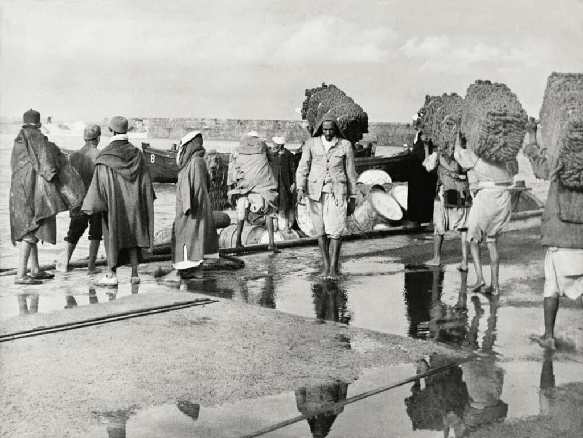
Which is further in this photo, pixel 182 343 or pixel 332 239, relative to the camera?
pixel 332 239

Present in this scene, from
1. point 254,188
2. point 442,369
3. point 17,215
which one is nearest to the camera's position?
point 442,369

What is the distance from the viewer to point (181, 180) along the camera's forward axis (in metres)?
9.48

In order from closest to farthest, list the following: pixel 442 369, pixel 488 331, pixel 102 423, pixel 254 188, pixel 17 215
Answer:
pixel 102 423
pixel 442 369
pixel 488 331
pixel 17 215
pixel 254 188

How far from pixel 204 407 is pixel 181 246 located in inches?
186

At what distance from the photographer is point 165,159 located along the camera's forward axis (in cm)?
3378

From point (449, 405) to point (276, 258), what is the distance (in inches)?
261

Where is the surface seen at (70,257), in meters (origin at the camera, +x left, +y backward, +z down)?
(2.78, -10.13, 0.48)

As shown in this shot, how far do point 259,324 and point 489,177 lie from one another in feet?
10.00

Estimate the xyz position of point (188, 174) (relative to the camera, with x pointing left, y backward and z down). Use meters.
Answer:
(1.21, -9.45, -0.52)

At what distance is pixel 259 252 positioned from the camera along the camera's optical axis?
12133mm

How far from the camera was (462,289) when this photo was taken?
9234mm

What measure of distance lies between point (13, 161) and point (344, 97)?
717 centimetres

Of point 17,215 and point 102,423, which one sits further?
point 17,215

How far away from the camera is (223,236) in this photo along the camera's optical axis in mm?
13266

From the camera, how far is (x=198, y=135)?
960 centimetres

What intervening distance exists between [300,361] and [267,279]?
12.4 ft

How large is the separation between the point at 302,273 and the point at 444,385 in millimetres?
4893

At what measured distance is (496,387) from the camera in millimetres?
5504

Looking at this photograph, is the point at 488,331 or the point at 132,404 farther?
the point at 488,331

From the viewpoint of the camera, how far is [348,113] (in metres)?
14.5

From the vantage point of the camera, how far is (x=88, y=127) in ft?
33.1

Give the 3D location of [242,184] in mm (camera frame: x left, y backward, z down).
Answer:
(782, -12820, -552)
